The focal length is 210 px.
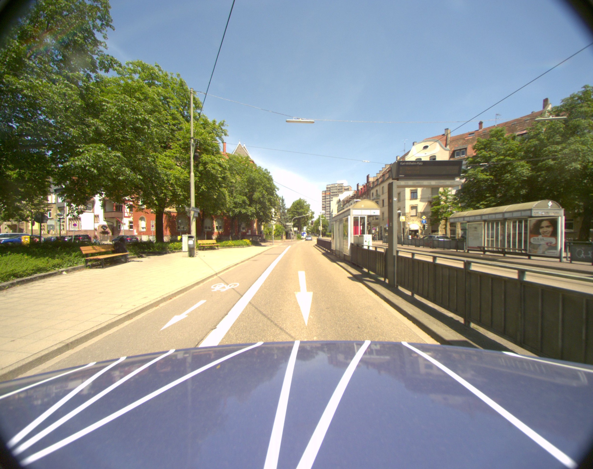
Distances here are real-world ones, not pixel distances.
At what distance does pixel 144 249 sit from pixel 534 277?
21117mm

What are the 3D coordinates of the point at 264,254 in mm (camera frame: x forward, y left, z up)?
(17030, 2704, -1477)

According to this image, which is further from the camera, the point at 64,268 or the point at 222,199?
the point at 222,199

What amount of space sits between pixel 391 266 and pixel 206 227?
1532 inches

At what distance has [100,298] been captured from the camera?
5.01 m

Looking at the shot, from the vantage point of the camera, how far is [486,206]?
22.9m

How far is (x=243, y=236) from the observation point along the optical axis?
139 ft

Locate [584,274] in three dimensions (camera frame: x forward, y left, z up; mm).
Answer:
(7507, -10355, -1335)

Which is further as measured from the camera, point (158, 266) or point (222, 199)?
point (222, 199)

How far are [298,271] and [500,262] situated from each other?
10273mm

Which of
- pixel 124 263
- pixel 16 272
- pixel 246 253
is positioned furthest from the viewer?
pixel 246 253

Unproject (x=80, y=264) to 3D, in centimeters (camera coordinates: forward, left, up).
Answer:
(793, 828, -105)

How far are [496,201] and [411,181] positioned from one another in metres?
23.5

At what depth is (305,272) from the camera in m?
8.95

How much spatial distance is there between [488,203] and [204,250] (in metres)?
29.2

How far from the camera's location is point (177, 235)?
114 feet

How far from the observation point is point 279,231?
5175cm

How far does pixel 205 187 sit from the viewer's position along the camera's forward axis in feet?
55.3

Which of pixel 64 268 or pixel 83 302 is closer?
pixel 83 302

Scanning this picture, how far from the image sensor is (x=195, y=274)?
8.16m

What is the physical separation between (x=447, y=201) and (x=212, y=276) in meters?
40.6

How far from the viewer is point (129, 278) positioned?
7.17 metres

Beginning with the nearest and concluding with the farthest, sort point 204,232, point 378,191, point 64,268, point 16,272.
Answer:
point 16,272
point 64,268
point 204,232
point 378,191
